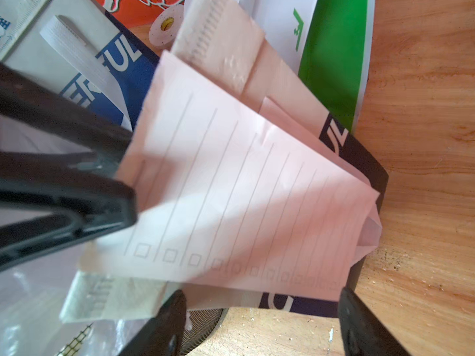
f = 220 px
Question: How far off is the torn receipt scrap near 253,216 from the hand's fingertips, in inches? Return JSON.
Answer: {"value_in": 1.3}

